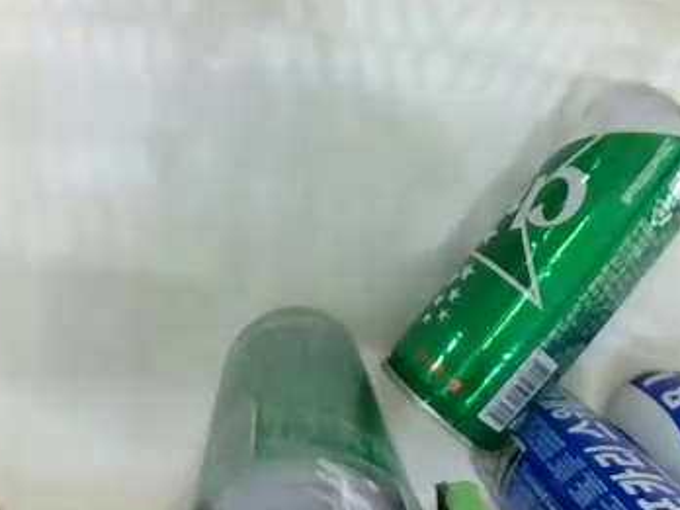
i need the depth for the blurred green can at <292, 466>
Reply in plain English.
Roughly 12.4 cm from the viewpoint.
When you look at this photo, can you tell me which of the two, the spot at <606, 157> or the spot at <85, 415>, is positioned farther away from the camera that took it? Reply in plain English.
The spot at <85, 415> is further.
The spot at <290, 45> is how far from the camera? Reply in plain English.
Somewhere near 24.5 cm.
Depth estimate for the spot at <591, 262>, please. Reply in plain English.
The camera is 21.2 cm from the spot at <591, 262>.
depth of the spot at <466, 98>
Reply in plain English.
It's 25.5 cm away.
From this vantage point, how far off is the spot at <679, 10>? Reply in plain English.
It's 25.5 cm away.
